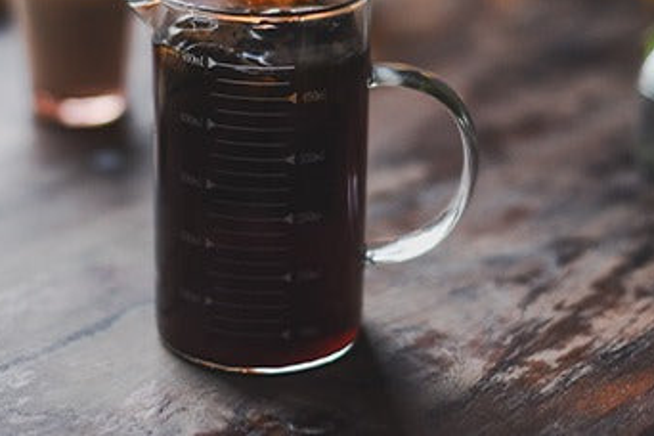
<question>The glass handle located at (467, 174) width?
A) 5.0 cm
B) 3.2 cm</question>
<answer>A</answer>
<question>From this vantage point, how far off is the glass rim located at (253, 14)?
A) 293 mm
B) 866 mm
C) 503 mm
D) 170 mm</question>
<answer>B</answer>
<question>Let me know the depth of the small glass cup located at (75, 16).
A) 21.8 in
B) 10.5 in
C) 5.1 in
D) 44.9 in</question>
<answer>D</answer>
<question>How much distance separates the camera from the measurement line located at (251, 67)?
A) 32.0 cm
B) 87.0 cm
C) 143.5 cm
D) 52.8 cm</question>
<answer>B</answer>
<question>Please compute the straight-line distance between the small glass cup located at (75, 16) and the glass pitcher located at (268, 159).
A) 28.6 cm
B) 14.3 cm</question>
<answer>A</answer>
